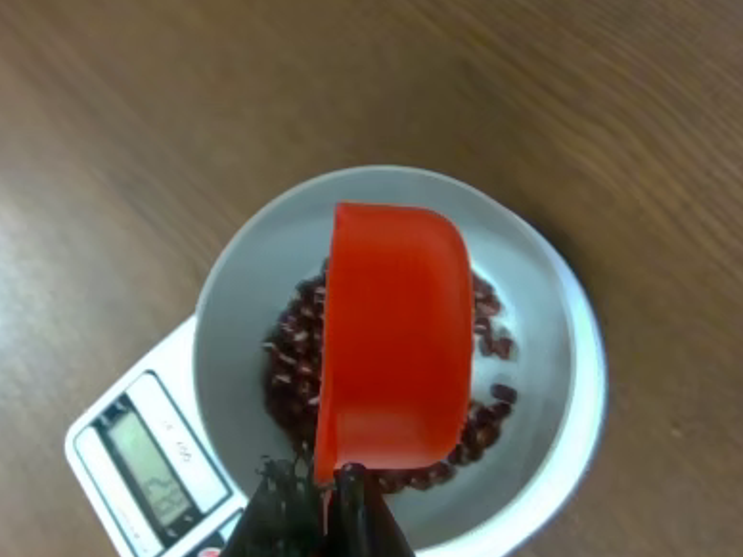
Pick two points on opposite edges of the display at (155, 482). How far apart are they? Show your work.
Actual span ≈ 5.1 cm
Edges: (118, 419), (177, 518)
Apparent span = sqrt((177 - 118)^2 + (518 - 419)^2) = 115 px
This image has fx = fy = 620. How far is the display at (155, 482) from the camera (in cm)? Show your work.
Distance = focal length * actual span / apparent span = 620 * 5.1 / 115 = 27.5 cm
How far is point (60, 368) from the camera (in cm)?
31.4
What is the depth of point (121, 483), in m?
0.274
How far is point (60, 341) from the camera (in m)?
0.318
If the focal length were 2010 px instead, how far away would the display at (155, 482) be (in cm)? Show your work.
Distance = focal length * actual span / apparent span = 2010 * 5.1 / 115 = 89.1 cm
